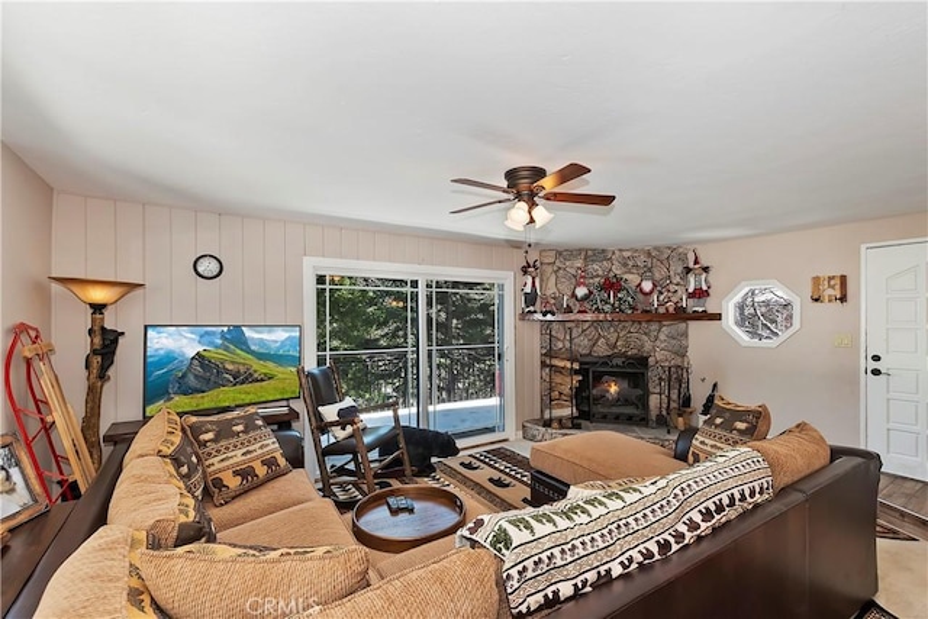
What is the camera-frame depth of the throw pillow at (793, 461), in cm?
181.2
